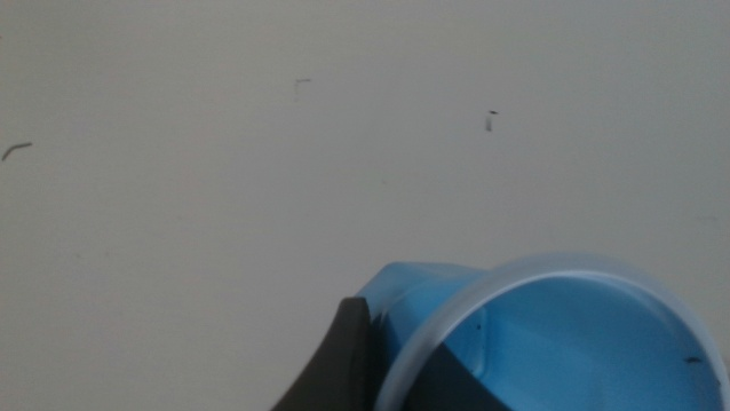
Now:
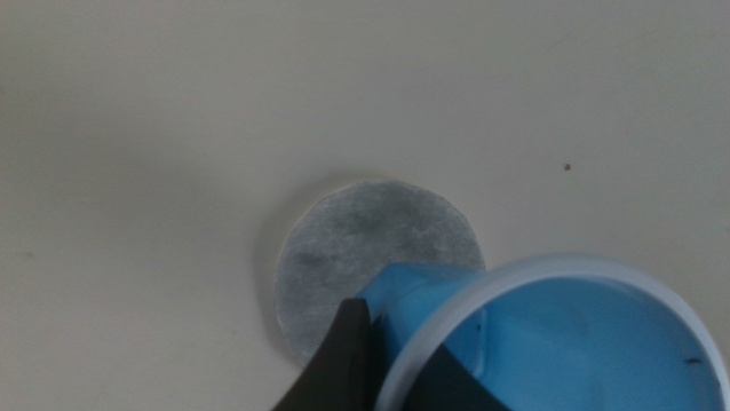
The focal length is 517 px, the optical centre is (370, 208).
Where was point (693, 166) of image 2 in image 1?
out of view
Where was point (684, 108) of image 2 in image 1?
out of view
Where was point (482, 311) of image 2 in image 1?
moved
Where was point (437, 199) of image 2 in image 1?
out of view
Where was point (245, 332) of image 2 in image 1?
out of view
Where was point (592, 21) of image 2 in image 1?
out of view
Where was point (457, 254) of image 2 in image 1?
out of view
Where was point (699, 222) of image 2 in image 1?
out of view
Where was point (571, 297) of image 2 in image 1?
moved
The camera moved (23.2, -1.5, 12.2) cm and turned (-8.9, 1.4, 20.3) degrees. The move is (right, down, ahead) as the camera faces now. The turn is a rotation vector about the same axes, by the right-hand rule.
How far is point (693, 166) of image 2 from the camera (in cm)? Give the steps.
In image 1: out of view, so can't triangulate
Depth by eye ≈ 23.7 cm
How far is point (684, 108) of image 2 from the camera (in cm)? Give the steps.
In image 1: out of view, so can't triangulate
Depth by eye ≈ 23.7 cm
